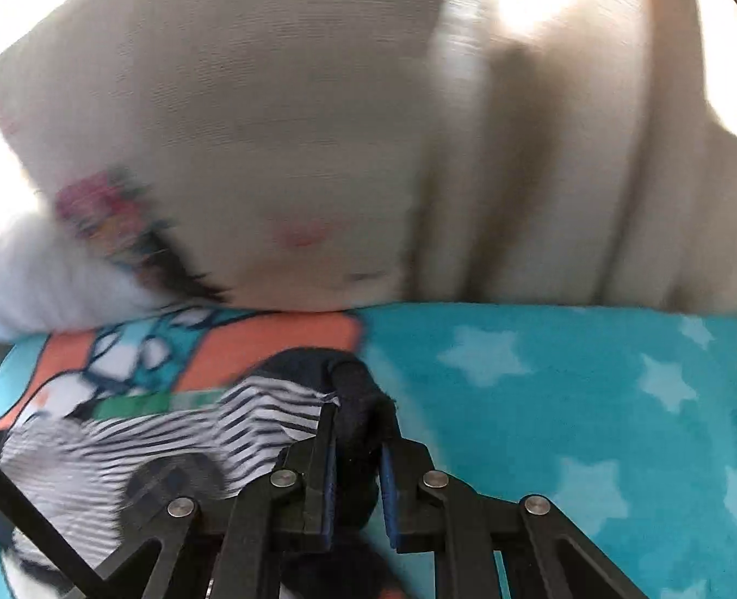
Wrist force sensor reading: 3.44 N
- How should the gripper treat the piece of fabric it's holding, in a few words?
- Grip firmly, lift slowly, avoid snagging.
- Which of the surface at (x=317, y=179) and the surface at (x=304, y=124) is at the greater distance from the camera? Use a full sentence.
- Checking the surface at (x=317, y=179) against the surface at (x=304, y=124), the farther from the camera turns out to be the surface at (x=317, y=179).
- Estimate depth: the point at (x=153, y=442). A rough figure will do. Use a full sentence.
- The point at (x=153, y=442) has a depth from the camera of 17 cm.
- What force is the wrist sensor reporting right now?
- 3.44 N
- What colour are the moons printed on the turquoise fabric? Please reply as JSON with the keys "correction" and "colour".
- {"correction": "The printed shapes are stars, not moons", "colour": "pale blue"}
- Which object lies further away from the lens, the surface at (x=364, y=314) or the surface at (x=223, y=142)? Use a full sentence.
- Between the surface at (x=223, y=142) and the surface at (x=364, y=314), the one that lies farther from the camera is the surface at (x=364, y=314).
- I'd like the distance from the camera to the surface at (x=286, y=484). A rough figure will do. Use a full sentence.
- The distance between the camera and the surface at (x=286, y=484) comes out to 7 cm.
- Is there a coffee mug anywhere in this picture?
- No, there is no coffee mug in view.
